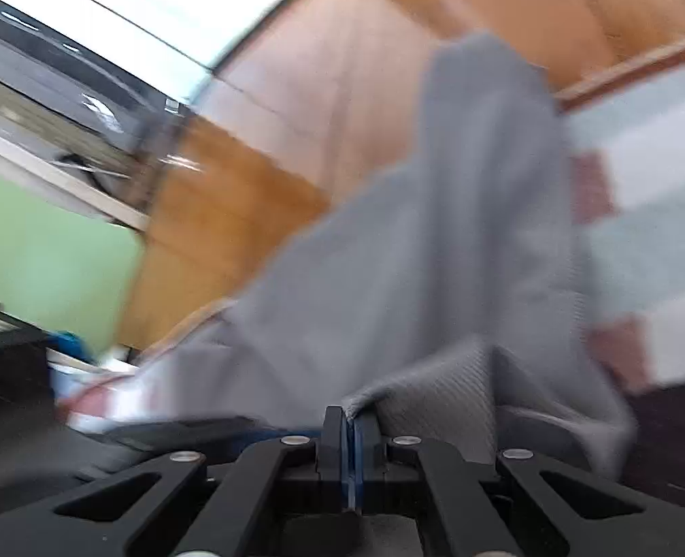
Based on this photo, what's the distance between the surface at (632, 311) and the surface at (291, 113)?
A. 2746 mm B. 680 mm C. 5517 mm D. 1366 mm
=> B.
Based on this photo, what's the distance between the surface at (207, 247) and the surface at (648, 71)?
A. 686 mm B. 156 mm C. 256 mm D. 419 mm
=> A.
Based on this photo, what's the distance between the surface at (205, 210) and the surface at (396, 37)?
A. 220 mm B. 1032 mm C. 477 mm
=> C.
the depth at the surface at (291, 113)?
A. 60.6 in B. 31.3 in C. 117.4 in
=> B.
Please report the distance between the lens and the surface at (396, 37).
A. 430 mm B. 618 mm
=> B.
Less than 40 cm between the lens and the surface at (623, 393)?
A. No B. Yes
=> B.
